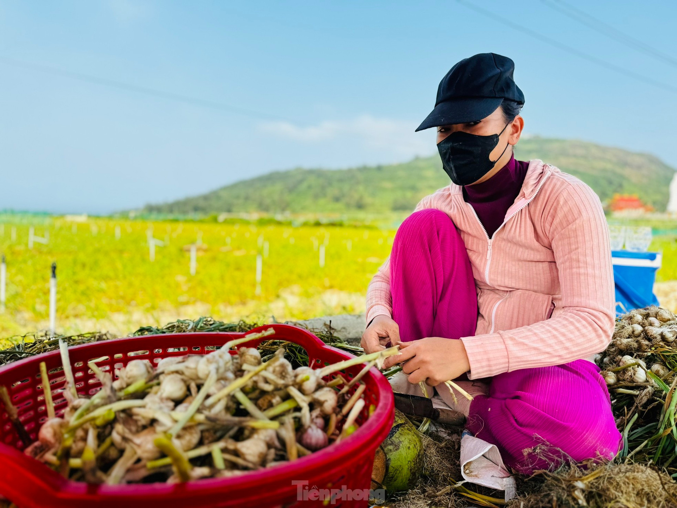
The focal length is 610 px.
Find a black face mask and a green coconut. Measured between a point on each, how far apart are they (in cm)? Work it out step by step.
Black face mask: at (468, 156), depth: about 134.8 cm
Green coconut: at (398, 457), depth: about 119.3 cm
Gap in the image plane: about 63.6 cm
Depth gap = 134.8 - 119.3 = 15.5 cm
Straight-line distance = sqrt(gap in the image plane^2 + depth gap^2) = sqrt(63.6^2 + 15.5^2) = 65.5 cm
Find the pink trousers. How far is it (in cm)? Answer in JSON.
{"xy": [514, 396], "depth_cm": 121.5}
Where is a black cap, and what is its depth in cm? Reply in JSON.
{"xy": [473, 91], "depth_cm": 126.4}
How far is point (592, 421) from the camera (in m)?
1.159
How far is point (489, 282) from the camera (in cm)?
140.6
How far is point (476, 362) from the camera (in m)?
1.141
